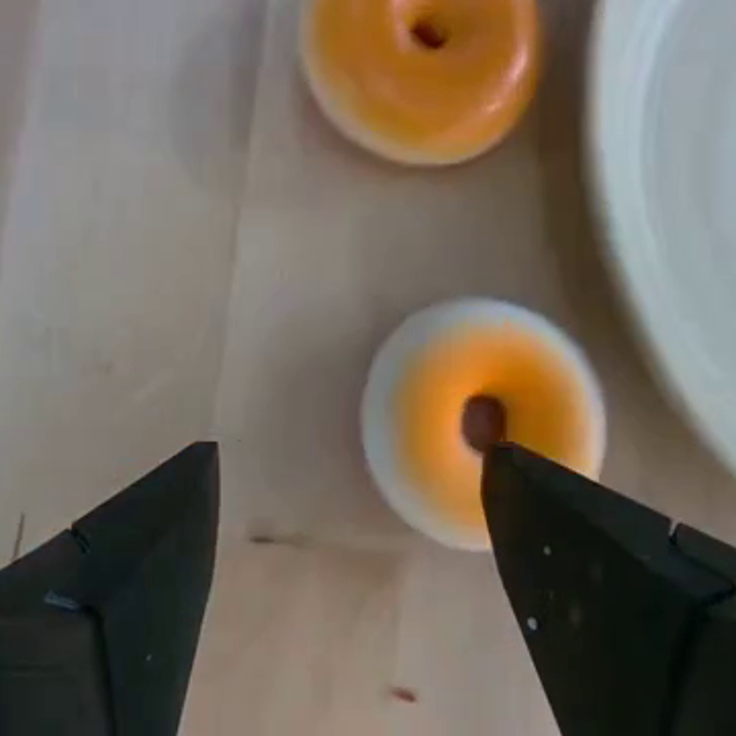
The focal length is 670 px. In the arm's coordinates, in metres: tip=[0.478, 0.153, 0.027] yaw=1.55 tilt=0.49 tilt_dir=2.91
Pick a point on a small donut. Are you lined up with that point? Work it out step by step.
Small donut: at (418, 64)
Going straight down, the gripper lands at: (336, 468)
Error right in the picture ≈ 0.014 m
Error up in the picture ≈ 0.080 m
Picture right, in the arm's axes = (cos(yaw), sin(yaw)) = (cos(1.55), sin(1.55)) = (0.021, 1.000)
Picture up, in the arm's axes = (-sin(yaw), cos(yaw)) = (-1.000, 0.021)
Move = error right × picture right + error up × picture up = 0.014 × (0.021, 1.000) + 0.080 × (-1.000, 0.021) = (-0.080, 0.016) m
New position = tip + move = (0.478, 0.153) + (-0.080, 0.016) = (0.398, 0.169) m
Length of the move = √((-0.080)² + 0.016²) = 0.082 m
Lined up (within 0.02 m)? 0.082 ≥ 0.02, so no
